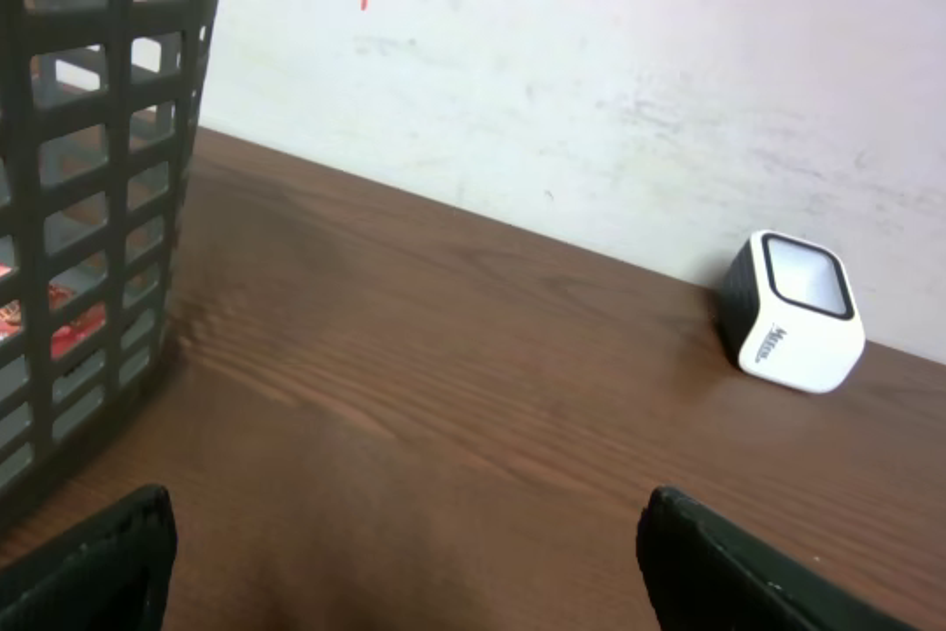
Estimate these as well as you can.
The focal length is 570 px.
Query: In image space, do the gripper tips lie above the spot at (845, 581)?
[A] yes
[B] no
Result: A
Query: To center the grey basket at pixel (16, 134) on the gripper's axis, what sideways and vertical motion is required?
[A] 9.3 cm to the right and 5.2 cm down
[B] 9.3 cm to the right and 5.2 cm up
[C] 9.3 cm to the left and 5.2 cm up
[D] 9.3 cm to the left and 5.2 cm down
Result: C
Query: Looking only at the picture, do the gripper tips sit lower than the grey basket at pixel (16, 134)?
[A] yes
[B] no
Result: A
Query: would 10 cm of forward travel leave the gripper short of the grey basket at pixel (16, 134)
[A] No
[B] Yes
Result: A
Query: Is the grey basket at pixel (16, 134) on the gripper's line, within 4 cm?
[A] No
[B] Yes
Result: A
